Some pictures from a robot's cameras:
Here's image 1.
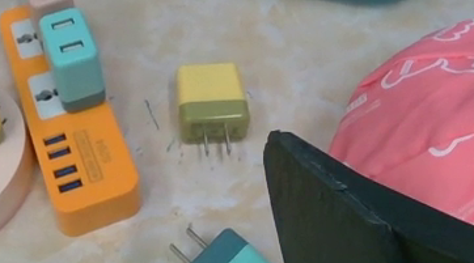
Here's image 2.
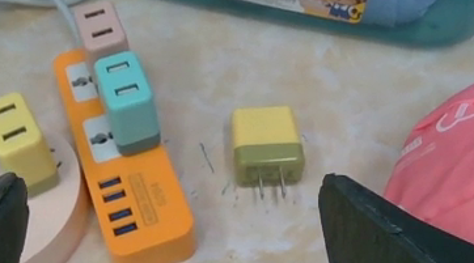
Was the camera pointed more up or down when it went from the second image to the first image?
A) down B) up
A)
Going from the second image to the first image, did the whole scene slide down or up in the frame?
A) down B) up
B)
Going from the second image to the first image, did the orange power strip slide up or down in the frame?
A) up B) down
A)
